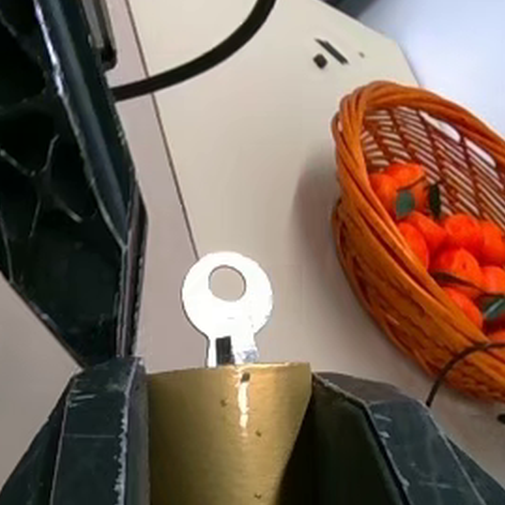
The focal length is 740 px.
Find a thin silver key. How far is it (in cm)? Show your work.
Position in the image: (228, 308)
Endpoints: (183, 308), (271, 308)
Size in the image = 271 − 183 = 88 px
Physical size ≈ 1.3 cm
Depth = focal length × physical size / size in the image = 740 × 1.3 / 88 = 10.9 cm
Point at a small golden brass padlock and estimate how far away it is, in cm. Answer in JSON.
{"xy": [228, 455], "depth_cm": 9.1}
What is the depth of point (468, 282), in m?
0.48
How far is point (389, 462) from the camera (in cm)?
7.3
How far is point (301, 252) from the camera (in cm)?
47.7
